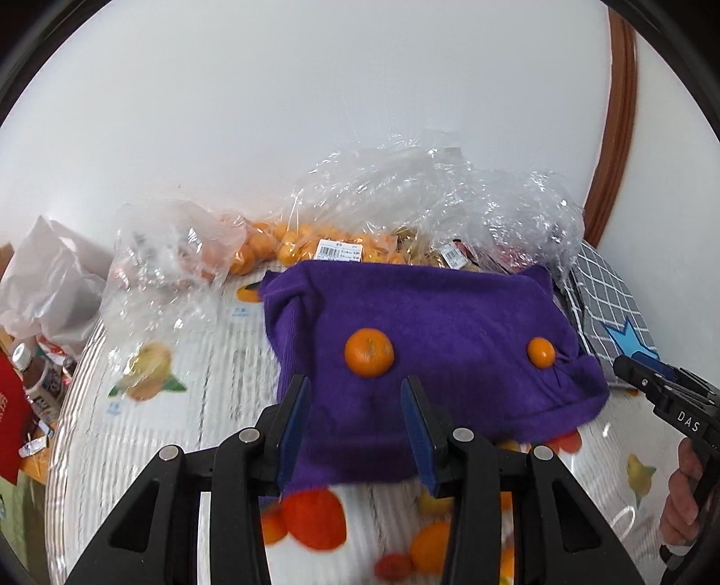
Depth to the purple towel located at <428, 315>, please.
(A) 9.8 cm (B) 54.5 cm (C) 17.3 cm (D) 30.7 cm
(D)

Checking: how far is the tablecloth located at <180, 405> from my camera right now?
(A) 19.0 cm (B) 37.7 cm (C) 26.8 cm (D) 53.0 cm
(A)

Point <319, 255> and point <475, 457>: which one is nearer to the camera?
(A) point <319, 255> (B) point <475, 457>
(B)

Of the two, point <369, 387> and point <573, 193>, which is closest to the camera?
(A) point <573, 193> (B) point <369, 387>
(B)

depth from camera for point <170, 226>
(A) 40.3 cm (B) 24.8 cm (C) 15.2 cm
(B)

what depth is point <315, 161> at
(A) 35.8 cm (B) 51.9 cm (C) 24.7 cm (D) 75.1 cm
(A)

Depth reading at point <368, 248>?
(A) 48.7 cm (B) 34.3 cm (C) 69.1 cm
(B)

